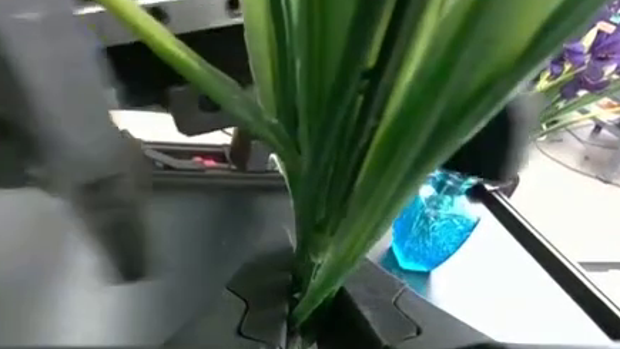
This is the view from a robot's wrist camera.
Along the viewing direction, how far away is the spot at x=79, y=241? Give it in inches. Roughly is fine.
It's about 17 in away.
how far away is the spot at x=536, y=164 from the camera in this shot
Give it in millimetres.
It's about 2993 mm away.
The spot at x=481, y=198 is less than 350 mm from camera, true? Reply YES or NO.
NO
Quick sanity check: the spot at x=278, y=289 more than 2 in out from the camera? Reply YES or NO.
YES
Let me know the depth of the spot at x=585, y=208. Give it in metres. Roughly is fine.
Close to 2.63 m.
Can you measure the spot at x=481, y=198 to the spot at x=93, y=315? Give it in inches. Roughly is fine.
Just about 23 in.
